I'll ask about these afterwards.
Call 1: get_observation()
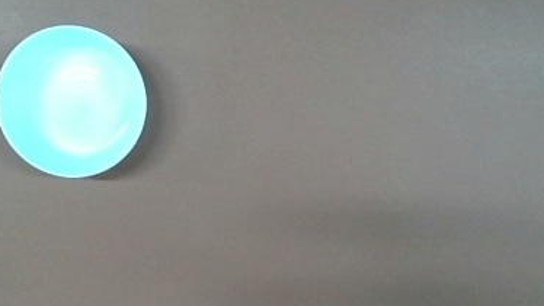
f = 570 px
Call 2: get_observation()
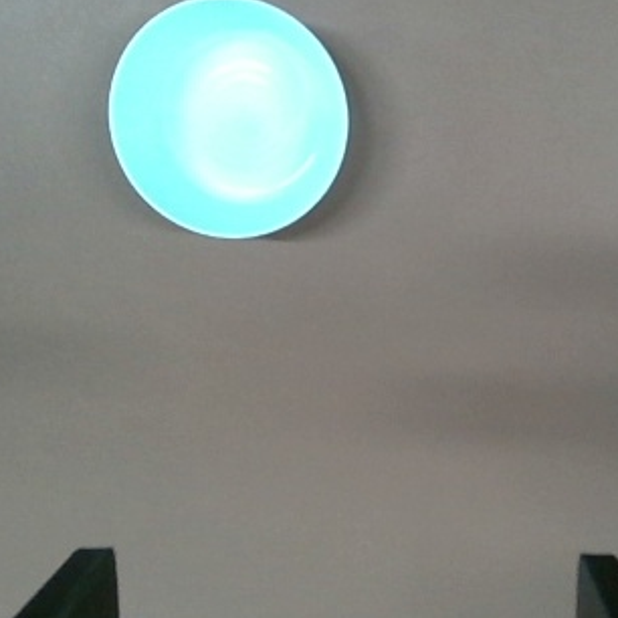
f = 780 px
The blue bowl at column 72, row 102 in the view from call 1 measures 12.3 cm across.
